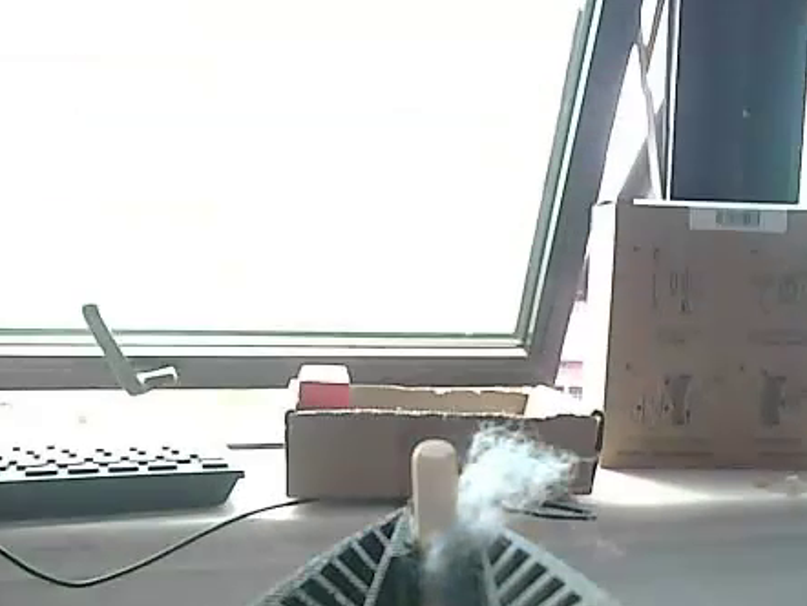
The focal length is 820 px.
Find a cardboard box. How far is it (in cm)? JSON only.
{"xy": [725, 305], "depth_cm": 55.0}
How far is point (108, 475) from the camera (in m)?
0.427
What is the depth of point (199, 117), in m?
0.704
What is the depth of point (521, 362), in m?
0.852
